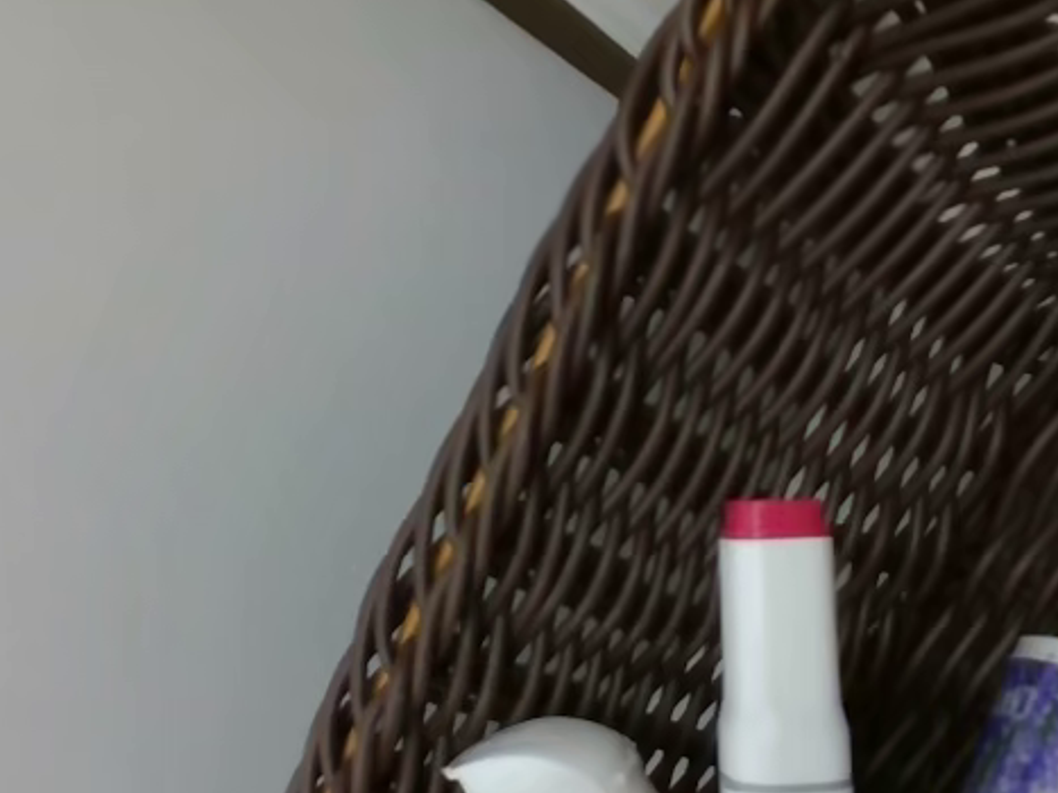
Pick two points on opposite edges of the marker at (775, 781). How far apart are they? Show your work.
Real size ~ 1.8 cm
Endpoints: (721, 785), (850, 777)
Size in pixels = sqrt((850 - 721)**2 + (785 - 777)**2) = 129 px
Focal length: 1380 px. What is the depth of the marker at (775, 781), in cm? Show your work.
Depth = focal length * real size / size in pixels = 1380 * 1.8 / 129 = 19.3 cm
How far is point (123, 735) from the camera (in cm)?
29.2
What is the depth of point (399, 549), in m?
0.234
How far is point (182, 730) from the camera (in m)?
0.298
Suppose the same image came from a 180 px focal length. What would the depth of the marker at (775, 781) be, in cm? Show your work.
Depth = focal length * real size / size in pixels = 180 * 1.8 / 129 = 2.5 cm
